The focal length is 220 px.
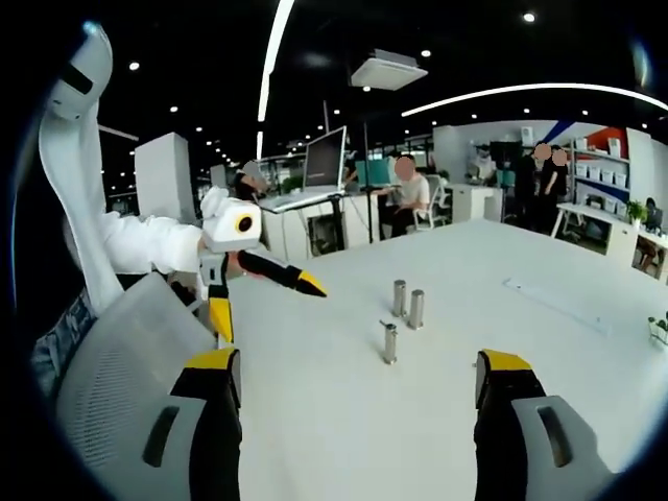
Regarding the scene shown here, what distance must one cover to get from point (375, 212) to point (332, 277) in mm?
1832

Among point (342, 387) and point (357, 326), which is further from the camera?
point (357, 326)

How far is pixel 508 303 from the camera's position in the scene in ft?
1.125

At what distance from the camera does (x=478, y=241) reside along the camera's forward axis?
684 mm

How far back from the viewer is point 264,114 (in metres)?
3.549

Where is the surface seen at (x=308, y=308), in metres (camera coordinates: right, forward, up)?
(-0.073, 0.415, -0.102)

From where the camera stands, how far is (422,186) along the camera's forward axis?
2.158 m

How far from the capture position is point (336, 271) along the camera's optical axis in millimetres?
561

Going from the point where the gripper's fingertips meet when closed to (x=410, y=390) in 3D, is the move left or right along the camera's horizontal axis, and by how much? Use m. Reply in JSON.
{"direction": "right", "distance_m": 0.072}

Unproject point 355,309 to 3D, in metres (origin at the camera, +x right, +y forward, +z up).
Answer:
(0.016, 0.399, -0.099)

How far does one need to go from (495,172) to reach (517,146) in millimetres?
720

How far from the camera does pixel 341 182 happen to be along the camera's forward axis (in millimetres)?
740

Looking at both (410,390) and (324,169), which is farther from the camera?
(324,169)

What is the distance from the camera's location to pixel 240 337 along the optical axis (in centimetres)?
33.5

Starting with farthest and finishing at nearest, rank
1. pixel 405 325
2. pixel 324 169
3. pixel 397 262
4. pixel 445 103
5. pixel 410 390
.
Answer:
pixel 445 103 → pixel 324 169 → pixel 397 262 → pixel 405 325 → pixel 410 390

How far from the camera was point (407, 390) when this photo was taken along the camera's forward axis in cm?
22.1

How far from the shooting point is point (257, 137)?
4.395 m

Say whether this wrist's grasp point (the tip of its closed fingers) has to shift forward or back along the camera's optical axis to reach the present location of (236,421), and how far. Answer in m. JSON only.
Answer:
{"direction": "back", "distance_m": 0.060}

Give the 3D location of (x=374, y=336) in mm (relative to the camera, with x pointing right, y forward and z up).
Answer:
(42, 324, -125)

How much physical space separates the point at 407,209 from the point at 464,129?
403.4 centimetres

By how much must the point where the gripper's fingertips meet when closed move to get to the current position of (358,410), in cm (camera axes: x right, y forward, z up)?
(0.9, 7.8, -11.1)

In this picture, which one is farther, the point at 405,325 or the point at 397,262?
the point at 397,262

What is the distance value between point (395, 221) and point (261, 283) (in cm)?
204.1

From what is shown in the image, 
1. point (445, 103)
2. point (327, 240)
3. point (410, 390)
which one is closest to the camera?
point (410, 390)

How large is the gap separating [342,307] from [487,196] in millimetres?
3747

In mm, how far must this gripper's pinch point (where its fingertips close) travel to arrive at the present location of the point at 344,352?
189

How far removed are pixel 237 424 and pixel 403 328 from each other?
30.6cm
